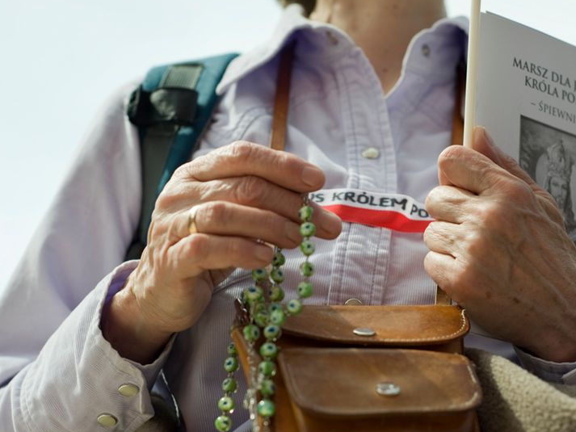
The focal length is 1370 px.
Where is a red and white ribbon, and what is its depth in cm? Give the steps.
Position in the image: (375, 208)
Edge pixels: (309, 195), (431, 220)
Apparent size = √((431 − 309)² + (220 − 195)²) = 125 px
Physical size ≈ 8.7 cm
Depth = focal length × physical size ÷ apparent size = 1370 × 8.7 ÷ 125 = 95.4 cm
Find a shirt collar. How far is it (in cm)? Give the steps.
Position in the image: (340, 45)
Edge pixels: (229, 67), (466, 45)
Apparent size = √((466 − 229)² + (67 − 45)²) = 238 px
Physical size ≈ 18.5 cm
Depth = focal length × physical size ÷ apparent size = 1370 × 18.5 ÷ 238 = 106.5 cm
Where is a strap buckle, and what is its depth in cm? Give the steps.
Position in the image: (162, 106)
Edge pixels: (126, 108), (197, 104)
Apparent size = √((197 − 126)² + (108 − 104)²) = 71 px
Physical size ≈ 5.2 cm
Depth = focal length × physical size ÷ apparent size = 1370 × 5.2 ÷ 71 = 100.3 cm
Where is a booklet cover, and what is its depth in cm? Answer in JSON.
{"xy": [565, 134], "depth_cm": 94.5}
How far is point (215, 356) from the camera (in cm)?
89.5
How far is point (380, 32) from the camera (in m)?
1.10
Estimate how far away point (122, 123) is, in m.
1.02
